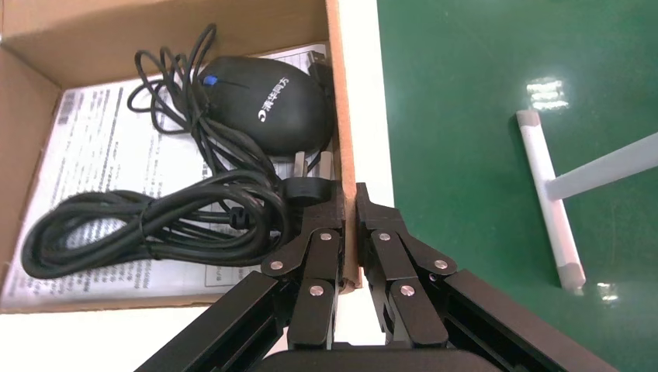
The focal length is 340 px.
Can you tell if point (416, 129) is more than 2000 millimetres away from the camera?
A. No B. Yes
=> A
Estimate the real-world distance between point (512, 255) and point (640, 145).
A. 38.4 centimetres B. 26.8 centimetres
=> A
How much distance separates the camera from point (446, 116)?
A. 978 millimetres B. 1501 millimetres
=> A
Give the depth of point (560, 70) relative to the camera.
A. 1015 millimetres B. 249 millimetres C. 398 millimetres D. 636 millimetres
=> A
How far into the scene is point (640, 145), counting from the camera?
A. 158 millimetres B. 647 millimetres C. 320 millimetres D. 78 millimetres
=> B
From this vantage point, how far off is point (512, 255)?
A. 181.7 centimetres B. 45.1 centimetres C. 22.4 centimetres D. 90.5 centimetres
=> D
